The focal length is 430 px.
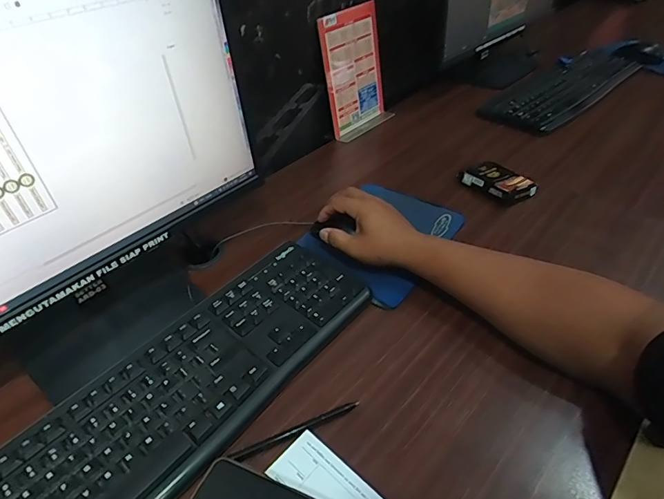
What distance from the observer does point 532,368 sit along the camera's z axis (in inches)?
17.30

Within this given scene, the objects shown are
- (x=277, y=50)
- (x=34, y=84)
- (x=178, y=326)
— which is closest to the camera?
(x=34, y=84)

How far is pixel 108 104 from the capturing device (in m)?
0.409

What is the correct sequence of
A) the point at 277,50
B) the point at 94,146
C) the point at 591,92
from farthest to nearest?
the point at 591,92, the point at 277,50, the point at 94,146

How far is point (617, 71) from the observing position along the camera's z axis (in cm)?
107.7

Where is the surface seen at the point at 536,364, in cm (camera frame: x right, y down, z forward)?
(21.0, 11.8, 44.0)

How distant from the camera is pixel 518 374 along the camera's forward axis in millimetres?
436

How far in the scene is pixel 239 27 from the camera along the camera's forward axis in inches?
24.45

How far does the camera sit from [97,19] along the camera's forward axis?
375 millimetres

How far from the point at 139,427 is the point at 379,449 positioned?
0.219 meters

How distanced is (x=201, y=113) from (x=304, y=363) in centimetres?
30.1

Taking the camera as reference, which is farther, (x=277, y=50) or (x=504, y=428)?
(x=277, y=50)

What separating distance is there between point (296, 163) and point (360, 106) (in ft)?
0.688

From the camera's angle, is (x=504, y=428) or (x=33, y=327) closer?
(x=504, y=428)

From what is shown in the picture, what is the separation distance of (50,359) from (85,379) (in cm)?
4.7

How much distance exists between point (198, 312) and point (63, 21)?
0.990 feet

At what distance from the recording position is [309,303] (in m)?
0.492

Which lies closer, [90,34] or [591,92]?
[90,34]

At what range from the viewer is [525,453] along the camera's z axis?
0.375 meters

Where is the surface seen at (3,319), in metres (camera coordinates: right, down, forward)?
(-0.316, 0.067, 0.413)

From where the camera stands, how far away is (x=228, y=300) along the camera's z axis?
50.3 centimetres

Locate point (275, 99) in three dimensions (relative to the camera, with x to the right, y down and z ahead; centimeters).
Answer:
(-9.6, -25.2, 72.1)

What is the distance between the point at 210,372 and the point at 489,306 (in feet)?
0.972
